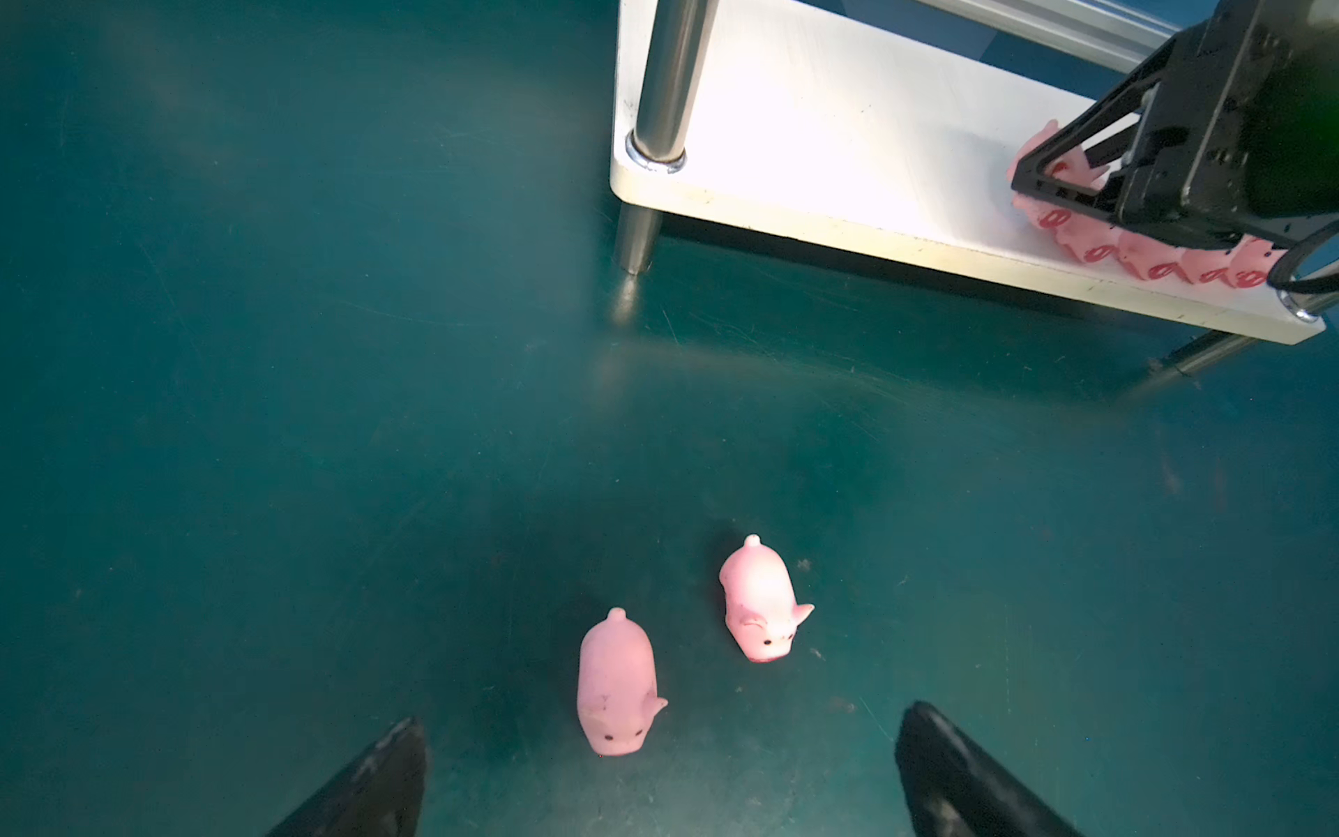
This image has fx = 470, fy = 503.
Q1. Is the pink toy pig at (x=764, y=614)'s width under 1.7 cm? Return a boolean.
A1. false

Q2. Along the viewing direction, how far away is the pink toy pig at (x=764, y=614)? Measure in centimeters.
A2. 19.8

